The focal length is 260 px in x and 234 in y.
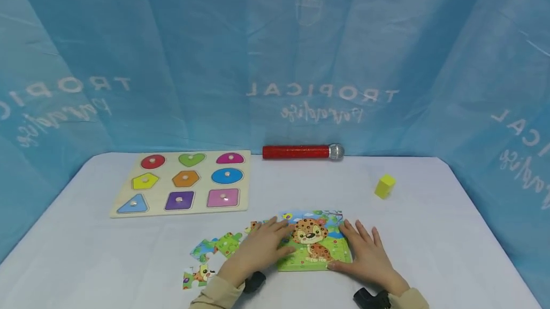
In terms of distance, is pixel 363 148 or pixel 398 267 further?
pixel 363 148

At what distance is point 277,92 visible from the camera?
636 millimetres

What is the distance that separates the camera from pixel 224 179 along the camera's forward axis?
673 mm

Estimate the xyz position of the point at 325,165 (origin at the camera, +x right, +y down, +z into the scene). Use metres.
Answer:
(0.143, 0.033, 0.724)

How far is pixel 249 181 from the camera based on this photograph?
67.4 centimetres

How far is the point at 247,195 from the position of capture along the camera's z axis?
643mm

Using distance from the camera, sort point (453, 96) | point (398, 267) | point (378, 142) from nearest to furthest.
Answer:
point (398, 267) → point (453, 96) → point (378, 142)

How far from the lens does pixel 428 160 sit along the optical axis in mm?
754

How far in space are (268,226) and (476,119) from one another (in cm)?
58.5

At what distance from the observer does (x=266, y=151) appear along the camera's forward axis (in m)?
0.723

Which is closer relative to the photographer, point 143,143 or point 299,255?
point 299,255

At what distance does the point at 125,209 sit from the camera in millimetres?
614

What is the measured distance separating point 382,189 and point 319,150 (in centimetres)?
21.3

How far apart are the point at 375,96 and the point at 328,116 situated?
0.133 meters

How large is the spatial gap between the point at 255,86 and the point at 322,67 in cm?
16.3

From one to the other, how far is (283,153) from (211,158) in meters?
0.195

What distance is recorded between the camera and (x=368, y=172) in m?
0.703

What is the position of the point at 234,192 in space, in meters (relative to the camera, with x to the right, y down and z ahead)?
(-0.097, 0.104, 0.647)

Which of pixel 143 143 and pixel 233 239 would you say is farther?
pixel 143 143

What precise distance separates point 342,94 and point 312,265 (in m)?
0.438

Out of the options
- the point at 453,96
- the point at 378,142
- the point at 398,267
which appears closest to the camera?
the point at 398,267

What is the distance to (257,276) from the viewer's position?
1.534 feet

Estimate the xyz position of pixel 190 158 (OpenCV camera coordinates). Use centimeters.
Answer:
(-22.6, 1.2, 73.1)
